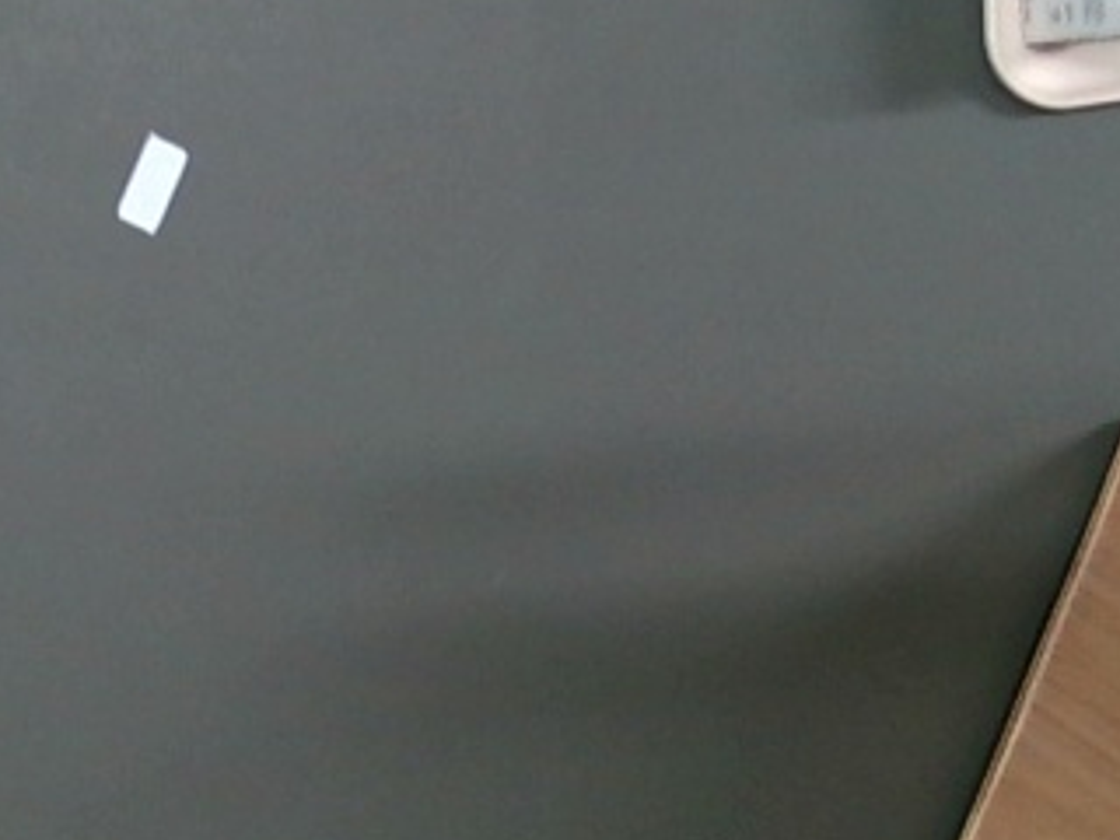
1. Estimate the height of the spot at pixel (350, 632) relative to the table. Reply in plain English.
It's 0.0 centimeters up.
